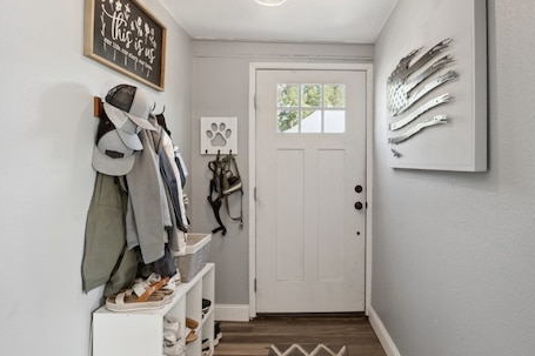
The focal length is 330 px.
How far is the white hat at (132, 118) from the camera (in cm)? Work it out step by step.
Edge pixels: (125, 84), (125, 154)
Physical size ≈ 30.2 cm
Size in pixels = 154 - 84 = 70 px
Depth = focal length × physical size / size in pixels = 330 × 30.2 / 70 = 142.4 cm
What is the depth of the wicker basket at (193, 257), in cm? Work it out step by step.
Edge pixels: (208, 233), (182, 281)
Physical size ≈ 31.8 cm
Size in pixels = √((208 - 182)² + (281 - 233)²) = 55 px
Depth = focal length × physical size / size in pixels = 330 × 31.8 / 55 = 190.8 cm
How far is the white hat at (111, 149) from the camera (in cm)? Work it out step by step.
Edge pixels: (106, 118), (107, 175)
Physical size ≈ 24.5 cm
Size in pixels = √((107 - 106)² + (175 - 118)²) = 57 px
Depth = focal length × physical size / size in pixels = 330 × 24.5 / 57 = 141.8 cm
